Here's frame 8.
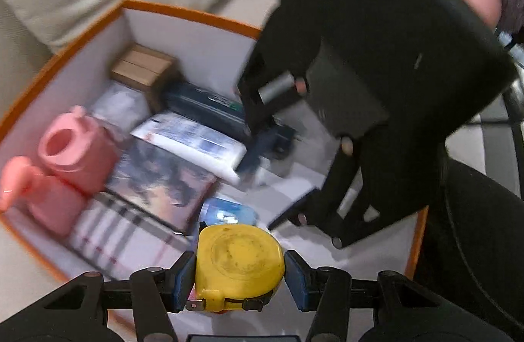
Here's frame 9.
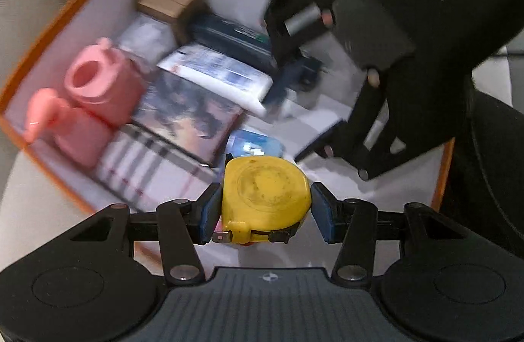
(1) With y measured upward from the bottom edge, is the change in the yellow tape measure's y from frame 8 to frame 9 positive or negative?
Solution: Positive.
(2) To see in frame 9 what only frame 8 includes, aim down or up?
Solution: Up.
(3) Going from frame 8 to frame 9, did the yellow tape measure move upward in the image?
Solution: Yes.
